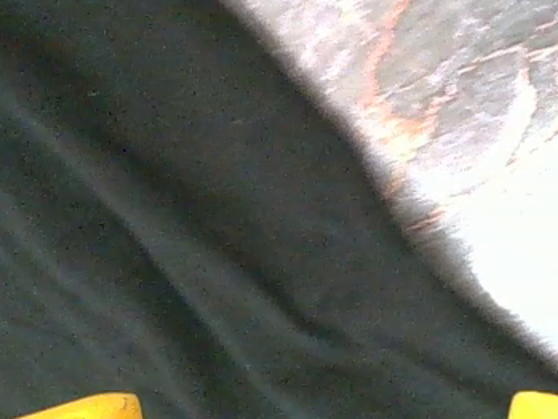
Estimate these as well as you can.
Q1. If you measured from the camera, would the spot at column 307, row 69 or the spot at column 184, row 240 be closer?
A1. Should be the spot at column 307, row 69.

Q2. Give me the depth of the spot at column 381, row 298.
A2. Close to 18.5cm.

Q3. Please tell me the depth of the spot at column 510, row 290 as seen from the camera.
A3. About 17.0cm.

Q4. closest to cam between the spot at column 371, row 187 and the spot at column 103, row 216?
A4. Going with the spot at column 371, row 187.

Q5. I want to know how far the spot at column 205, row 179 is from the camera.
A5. 19.1cm from the camera.

